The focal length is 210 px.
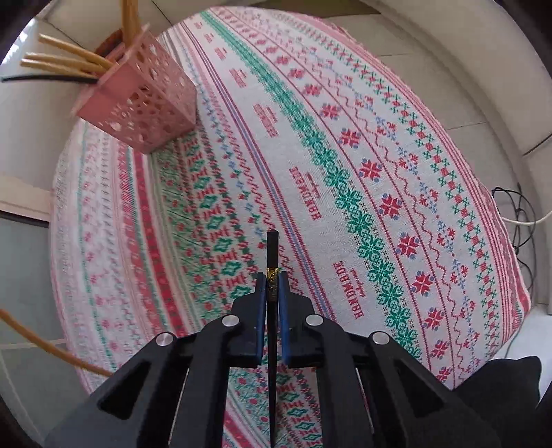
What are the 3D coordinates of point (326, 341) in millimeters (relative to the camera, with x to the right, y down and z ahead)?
(19, 39, 64)

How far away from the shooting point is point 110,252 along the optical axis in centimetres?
18.6

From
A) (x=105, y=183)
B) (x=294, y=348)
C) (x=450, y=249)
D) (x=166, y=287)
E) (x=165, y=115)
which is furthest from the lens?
(x=105, y=183)

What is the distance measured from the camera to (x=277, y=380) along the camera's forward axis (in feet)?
0.422

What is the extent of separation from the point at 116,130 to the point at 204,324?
176mm

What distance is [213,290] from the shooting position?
15.0 centimetres

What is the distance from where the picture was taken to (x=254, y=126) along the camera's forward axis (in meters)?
0.161

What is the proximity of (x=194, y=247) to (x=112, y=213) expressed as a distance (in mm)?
130

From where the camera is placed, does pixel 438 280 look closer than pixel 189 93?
Yes

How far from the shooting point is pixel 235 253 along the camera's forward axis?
149 millimetres

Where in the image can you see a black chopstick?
(272,248)

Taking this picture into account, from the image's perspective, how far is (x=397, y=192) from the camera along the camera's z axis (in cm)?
12.8

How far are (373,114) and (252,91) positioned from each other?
0.359 feet

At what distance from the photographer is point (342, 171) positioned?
13.9cm

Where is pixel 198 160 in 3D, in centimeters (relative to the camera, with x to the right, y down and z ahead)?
(-6.4, -5.8, 17.0)

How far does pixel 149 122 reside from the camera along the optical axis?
0.454ft

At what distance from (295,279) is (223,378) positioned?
91 millimetres

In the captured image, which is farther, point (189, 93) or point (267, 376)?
point (189, 93)
